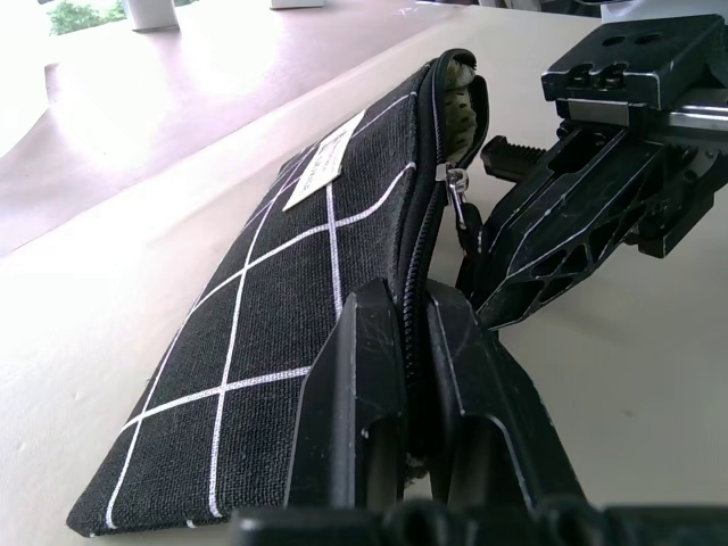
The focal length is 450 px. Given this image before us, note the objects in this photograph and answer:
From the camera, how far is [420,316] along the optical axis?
81mm

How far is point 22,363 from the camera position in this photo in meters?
0.172

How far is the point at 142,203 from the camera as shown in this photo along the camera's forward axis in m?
0.256

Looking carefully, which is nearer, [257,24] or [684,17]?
[684,17]

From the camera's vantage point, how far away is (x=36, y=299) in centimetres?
19.8

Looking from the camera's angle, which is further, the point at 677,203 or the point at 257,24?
the point at 257,24

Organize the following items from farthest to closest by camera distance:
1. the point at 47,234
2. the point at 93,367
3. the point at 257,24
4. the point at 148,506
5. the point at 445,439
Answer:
the point at 257,24, the point at 47,234, the point at 93,367, the point at 148,506, the point at 445,439

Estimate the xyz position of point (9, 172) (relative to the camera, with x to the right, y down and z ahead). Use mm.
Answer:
(-227, -65, 283)

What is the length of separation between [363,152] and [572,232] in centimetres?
6.7

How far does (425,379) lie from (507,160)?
0.480 ft

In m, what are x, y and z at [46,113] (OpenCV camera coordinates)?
(-0.253, -0.127, 0.352)

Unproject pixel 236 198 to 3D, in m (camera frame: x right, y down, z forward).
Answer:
(-0.075, -0.044, 0.260)

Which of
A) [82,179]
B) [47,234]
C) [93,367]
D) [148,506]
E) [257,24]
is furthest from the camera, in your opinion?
[257,24]

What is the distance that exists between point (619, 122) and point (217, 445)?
0.468ft

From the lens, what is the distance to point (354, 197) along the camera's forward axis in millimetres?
132

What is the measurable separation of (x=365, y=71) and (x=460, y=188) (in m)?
0.350

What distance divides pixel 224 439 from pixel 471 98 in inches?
5.41

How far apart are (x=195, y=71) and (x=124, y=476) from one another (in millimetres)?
405

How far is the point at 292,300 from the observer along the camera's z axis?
0.122 metres

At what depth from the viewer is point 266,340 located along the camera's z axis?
0.120m

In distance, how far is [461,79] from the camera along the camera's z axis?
15.3cm

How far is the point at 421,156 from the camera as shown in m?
0.118

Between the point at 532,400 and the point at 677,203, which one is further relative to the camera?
the point at 677,203
